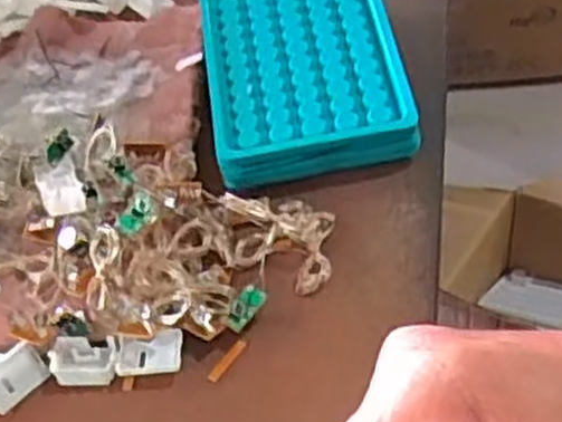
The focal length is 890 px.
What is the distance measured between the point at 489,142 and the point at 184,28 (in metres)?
0.98

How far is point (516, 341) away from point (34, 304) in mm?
241

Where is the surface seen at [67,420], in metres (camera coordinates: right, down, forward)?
(-0.088, 0.086, 0.361)

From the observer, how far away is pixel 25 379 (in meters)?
0.37

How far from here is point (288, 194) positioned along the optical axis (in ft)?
1.43

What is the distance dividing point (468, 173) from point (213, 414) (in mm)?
1142

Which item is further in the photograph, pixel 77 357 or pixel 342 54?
pixel 342 54

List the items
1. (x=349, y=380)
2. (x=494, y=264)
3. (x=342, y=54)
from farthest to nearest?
(x=494, y=264)
(x=342, y=54)
(x=349, y=380)

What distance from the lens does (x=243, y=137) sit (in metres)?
0.43

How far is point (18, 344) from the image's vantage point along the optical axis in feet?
1.23

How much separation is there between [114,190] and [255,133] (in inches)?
2.91

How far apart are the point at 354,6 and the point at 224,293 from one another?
18.7 centimetres

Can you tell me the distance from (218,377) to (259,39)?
192mm

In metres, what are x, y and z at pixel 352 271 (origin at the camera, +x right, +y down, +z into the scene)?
(0.032, 0.027, 0.397)

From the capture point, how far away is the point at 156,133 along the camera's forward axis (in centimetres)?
45.8

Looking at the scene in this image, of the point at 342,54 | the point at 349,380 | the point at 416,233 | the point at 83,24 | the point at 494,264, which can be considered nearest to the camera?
the point at 349,380

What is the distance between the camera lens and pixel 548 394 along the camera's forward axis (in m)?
0.21

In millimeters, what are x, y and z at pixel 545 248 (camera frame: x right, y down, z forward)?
(350, 50, 1187)

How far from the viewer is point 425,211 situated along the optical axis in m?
0.42

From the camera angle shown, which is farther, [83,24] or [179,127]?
[83,24]

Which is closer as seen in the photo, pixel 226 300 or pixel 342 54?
pixel 226 300

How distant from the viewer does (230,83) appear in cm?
45.5

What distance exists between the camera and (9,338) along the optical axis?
38.2 cm
